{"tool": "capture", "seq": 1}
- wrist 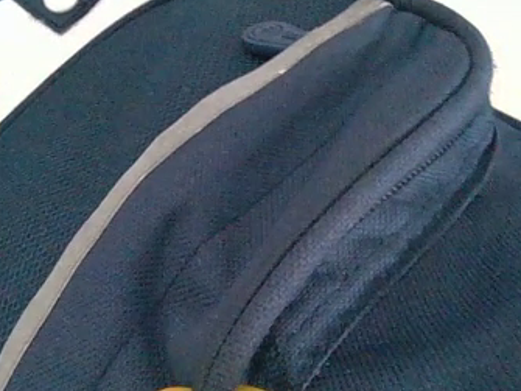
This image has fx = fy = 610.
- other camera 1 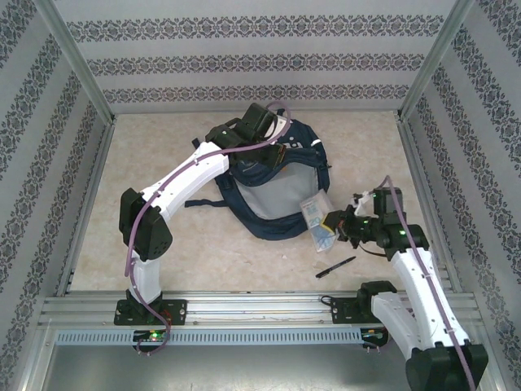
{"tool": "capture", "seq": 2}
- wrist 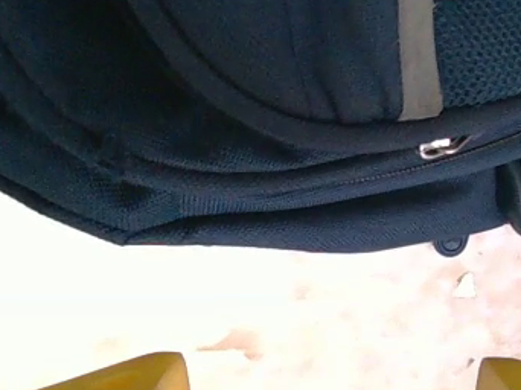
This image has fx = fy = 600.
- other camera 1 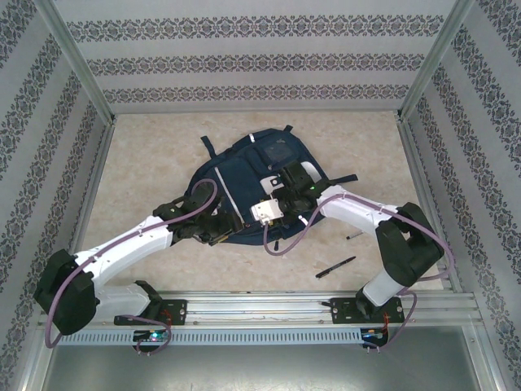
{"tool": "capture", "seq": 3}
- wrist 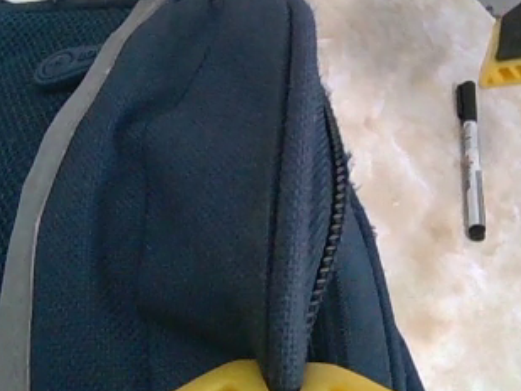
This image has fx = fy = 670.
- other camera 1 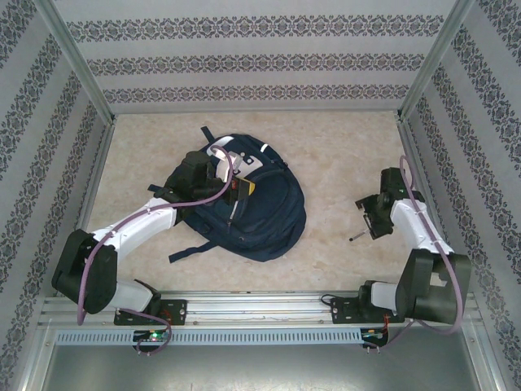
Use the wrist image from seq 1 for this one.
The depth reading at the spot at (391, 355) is 11.8 cm.
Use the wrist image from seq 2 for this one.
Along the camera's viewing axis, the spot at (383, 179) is 14.3 cm out.
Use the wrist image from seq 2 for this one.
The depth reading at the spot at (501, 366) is 8.3 cm.
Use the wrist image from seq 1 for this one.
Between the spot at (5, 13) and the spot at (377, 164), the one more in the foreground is the spot at (377, 164).
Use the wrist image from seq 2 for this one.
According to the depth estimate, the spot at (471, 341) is 27.7 cm from the camera.
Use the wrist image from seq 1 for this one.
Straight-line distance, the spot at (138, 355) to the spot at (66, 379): 1.7 cm.
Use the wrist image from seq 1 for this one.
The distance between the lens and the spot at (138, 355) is 11.7 cm.
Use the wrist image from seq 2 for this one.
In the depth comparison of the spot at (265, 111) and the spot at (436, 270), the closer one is the spot at (265, 111).
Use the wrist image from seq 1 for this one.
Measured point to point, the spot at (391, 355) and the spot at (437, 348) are 0.9 cm apart.
